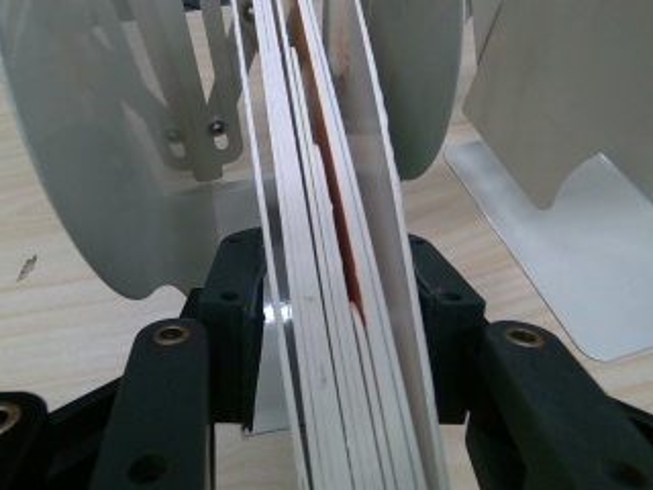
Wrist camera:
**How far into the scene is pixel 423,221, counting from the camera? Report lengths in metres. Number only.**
0.239

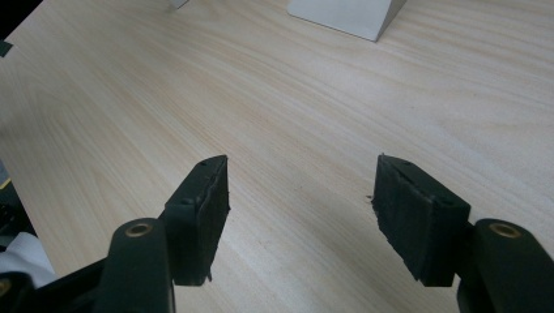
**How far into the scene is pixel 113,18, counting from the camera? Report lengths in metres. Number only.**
0.313

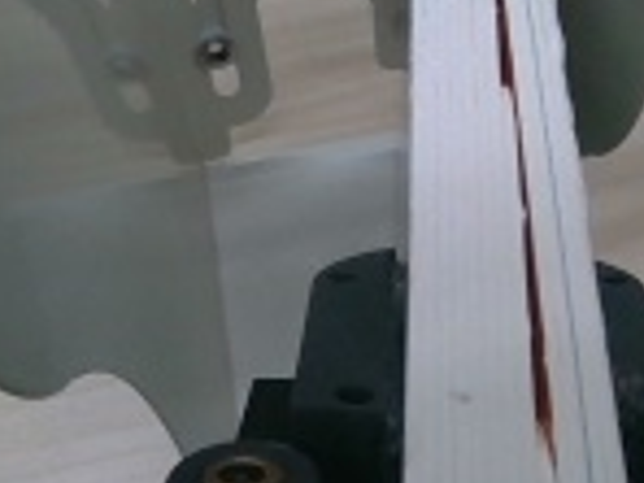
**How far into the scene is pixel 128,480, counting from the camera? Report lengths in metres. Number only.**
0.210

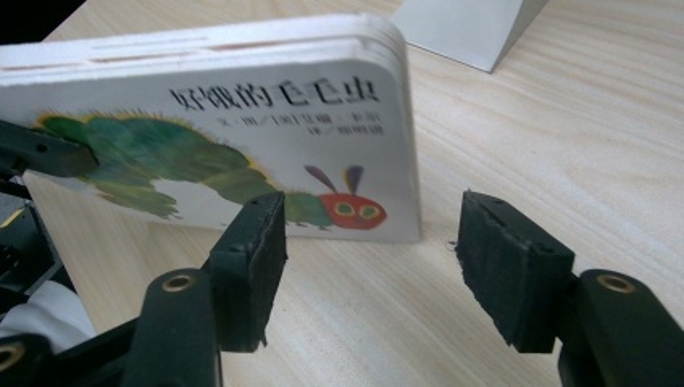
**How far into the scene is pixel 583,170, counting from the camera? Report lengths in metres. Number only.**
0.168

